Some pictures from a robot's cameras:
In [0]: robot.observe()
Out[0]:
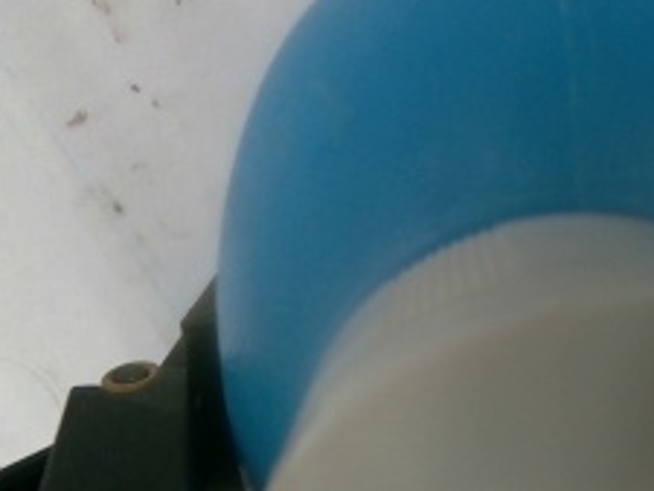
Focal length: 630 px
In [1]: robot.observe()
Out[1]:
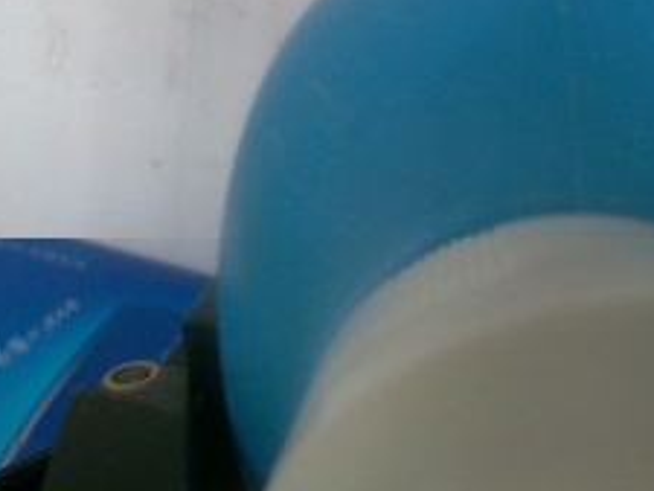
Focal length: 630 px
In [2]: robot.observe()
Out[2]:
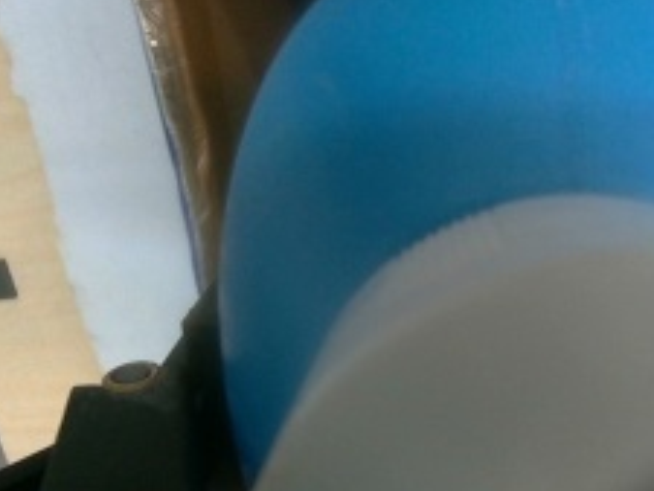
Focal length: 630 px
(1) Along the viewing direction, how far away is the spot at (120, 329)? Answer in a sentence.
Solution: From where the picture was taken, the spot at (120, 329) is about 345 mm away.
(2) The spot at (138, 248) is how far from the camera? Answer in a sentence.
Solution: The spot at (138, 248) sits 328 mm from the camera.
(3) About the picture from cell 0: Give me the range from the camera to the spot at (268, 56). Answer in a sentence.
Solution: The spot at (268, 56) lies at roughly 202 mm from the camera.
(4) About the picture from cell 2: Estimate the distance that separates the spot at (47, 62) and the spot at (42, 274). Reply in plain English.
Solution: Straight-line distance, the spot at (47, 62) to the spot at (42, 274): 111 mm.
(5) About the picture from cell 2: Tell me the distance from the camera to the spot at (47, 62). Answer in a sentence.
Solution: The depth of the spot at (47, 62) is 302 mm.
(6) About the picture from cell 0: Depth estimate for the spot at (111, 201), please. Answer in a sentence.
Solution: The distance between the camera and the spot at (111, 201) comes out to 227 mm.
